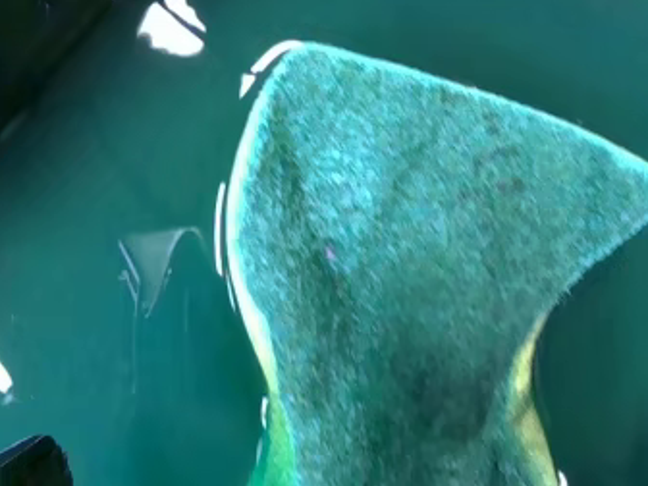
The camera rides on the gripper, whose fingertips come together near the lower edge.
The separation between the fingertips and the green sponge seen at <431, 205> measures 0.042m.
